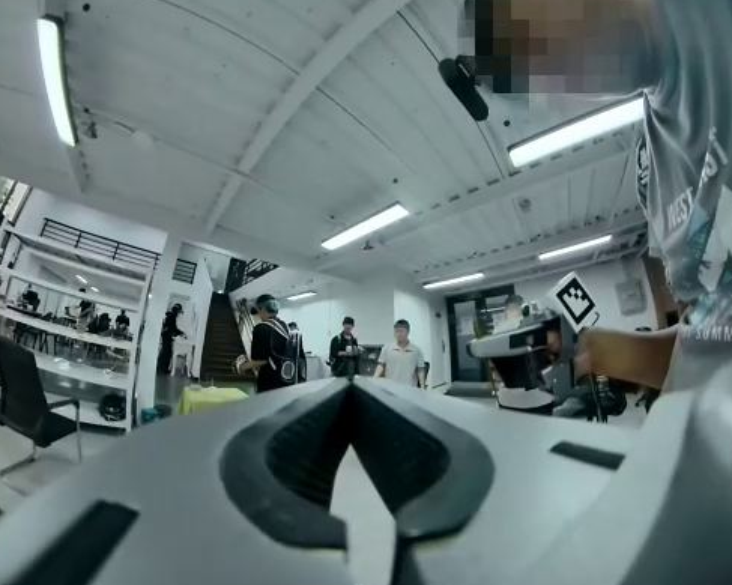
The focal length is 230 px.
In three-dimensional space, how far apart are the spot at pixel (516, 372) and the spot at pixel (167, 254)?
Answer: 346.2 cm
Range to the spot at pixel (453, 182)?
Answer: 211.3 cm
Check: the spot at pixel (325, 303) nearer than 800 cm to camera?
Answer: yep
